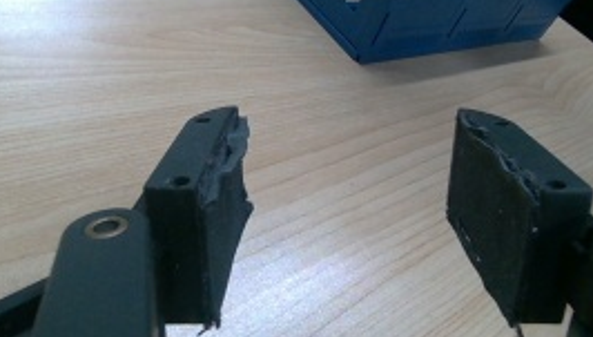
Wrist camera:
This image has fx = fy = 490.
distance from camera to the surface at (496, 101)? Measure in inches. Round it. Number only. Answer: 14
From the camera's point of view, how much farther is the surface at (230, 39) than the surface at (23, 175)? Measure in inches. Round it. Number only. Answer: 4
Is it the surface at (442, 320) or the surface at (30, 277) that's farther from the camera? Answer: surface at (442, 320)
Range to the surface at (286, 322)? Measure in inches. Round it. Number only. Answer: 7
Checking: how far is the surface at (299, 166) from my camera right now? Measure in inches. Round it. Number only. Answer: 9
